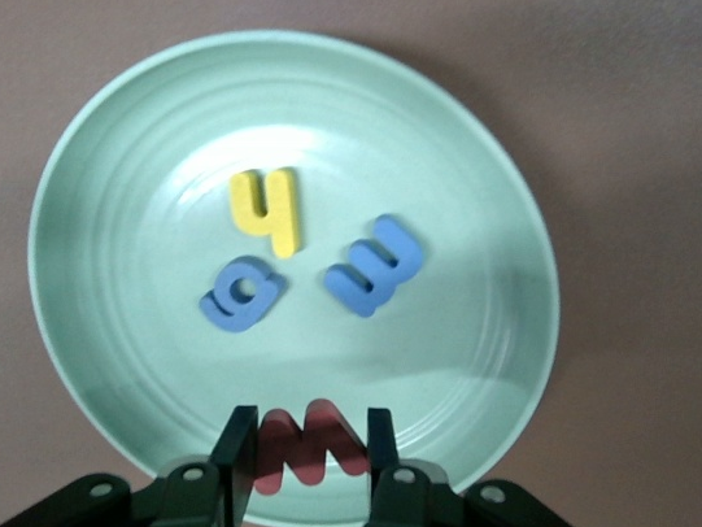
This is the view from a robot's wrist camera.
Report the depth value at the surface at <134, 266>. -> That's 21.1 centimetres.
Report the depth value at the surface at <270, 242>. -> That's 20.0 centimetres.
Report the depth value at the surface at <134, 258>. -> That's 21.0 centimetres.
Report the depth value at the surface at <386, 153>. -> That's 18.1 centimetres.
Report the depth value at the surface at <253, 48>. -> That's 15.7 centimetres.
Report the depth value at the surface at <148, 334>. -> That's 22.1 centimetres.
